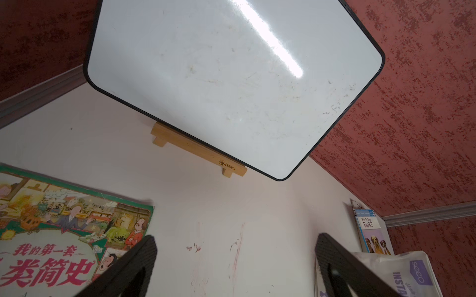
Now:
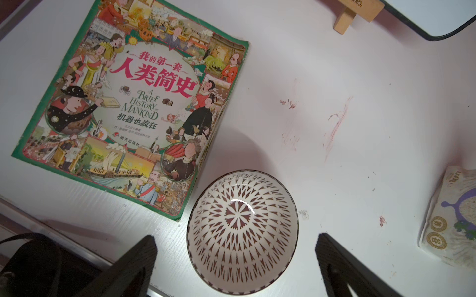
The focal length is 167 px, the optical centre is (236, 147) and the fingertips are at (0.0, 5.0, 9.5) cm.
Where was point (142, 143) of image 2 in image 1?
out of view
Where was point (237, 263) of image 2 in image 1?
out of view
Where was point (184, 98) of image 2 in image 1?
[75, 287]
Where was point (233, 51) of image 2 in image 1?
[138, 216]
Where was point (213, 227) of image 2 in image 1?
out of view
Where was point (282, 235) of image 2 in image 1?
out of view
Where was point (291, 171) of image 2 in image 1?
out of view
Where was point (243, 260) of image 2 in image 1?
out of view
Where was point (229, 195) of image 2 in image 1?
out of view
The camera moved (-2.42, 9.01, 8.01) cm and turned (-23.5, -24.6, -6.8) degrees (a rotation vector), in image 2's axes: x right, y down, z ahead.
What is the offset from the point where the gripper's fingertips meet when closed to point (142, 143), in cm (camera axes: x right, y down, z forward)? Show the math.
Match in image 1: out of view, so can't triangulate
Estimated depth ~ 20.0 cm
Right of the camera = (x - centre x) * depth / focal length = (142 - 236) * 20.0 / 167 = -11.3 cm
Down from the camera = (y - centre y) * depth / focal length = (143 - 147) * 20.0 / 167 = -0.5 cm
Offset = (right, down, depth) - fingertips = (-11.3, -0.5, 20.0) - (0.0, 5.0, 9.5) = (-11.3, -5.5, 10.5) cm
Would the fingertips close on that exact spot? no
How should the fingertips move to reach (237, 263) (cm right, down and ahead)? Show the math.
Match in image 1: out of view, so can't triangulate
Estimated depth ~ 19.1 cm
Right of the camera ~ 0.1 cm
Down from the camera ~ 12.4 cm
Offset = (right, down, depth) - fingertips = (0.1, 12.4, 19.1) - (0.0, 5.0, 9.5) = (0.1, 7.4, 9.6) cm
Would the fingertips close on that exact spot? no
